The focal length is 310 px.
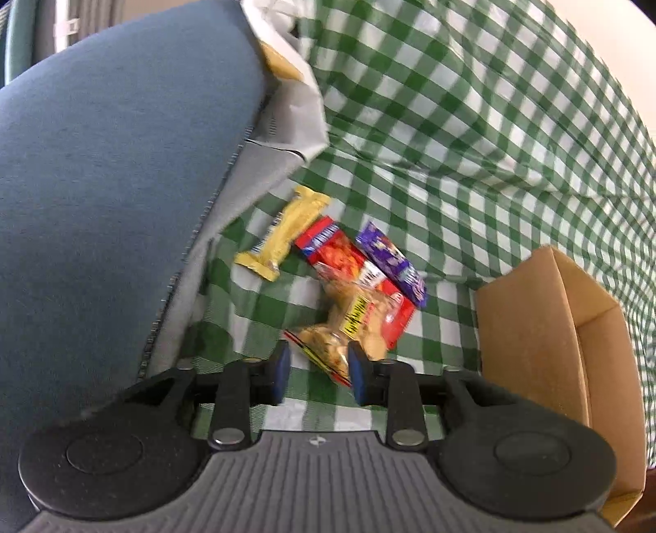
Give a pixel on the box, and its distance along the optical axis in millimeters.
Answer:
[533, 328], 264 millimeters

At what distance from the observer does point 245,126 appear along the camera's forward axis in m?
0.290

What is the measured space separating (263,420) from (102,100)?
23.6 centimetres

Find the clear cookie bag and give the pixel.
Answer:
(349, 323)

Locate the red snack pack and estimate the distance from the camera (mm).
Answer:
(349, 256), 313 mm

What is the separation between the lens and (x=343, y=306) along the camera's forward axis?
0.787 ft

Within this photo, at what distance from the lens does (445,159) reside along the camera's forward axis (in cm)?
44.0

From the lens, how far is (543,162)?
42.2 cm

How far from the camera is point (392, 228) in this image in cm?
37.2

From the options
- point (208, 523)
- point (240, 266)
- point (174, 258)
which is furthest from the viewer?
point (240, 266)

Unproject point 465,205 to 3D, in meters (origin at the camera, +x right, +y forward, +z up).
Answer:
(0.250, 0.475, 0.117)

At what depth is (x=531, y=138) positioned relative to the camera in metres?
0.409

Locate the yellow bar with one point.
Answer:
(286, 233)

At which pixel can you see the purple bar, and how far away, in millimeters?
[393, 262], 304 millimeters

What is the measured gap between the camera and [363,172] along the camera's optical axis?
1.334 feet

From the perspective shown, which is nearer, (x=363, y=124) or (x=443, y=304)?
(x=443, y=304)

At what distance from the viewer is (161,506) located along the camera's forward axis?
0.036 metres

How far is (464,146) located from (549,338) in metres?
0.329

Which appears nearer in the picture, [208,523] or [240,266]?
[208,523]

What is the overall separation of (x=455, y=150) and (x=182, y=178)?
1.412 ft

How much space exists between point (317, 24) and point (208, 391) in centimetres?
39.9

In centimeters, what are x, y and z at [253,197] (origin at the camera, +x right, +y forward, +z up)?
(-6.4, 28.3, 7.3)
